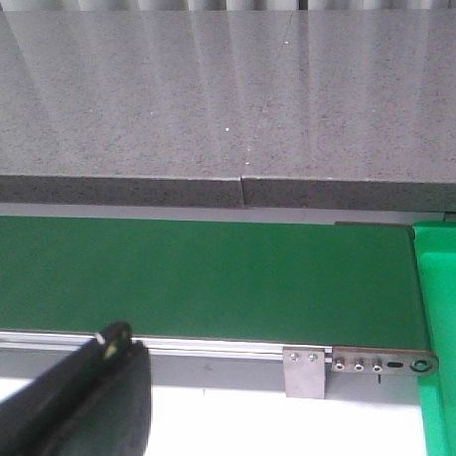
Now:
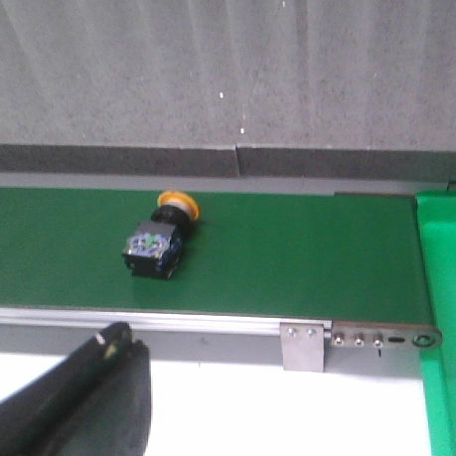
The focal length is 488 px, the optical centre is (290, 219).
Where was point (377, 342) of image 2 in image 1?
[376, 367]
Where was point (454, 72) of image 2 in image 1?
[449, 107]
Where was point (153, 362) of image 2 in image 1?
[157, 387]
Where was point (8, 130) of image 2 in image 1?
[23, 162]
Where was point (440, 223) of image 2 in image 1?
[438, 252]
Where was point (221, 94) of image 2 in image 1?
[226, 129]
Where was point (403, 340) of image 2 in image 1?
[402, 365]
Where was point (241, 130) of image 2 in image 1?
[246, 162]
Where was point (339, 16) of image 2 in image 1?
[339, 54]
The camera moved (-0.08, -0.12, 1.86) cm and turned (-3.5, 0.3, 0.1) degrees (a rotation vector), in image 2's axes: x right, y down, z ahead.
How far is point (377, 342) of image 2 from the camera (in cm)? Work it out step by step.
In image 1: (376, 367)
Lens distortion: small
Corrected for the turn = (376, 367) rotated by (3.5, -0.3, -0.1) degrees = (372, 335)
Parallax in y = 335 - 342 = -7 px, too small to triangulate
Depth by eye ≈ 36.9 cm
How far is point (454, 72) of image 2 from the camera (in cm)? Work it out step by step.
In image 1: (449, 107)
Lens distortion: small
Corrected for the turn = (449, 107) rotated by (3.5, -0.3, -0.1) degrees = (448, 75)
Parallax in x = 448 - 454 = -6 px, too small to triangulate
Depth by eye ≈ 61.2 cm
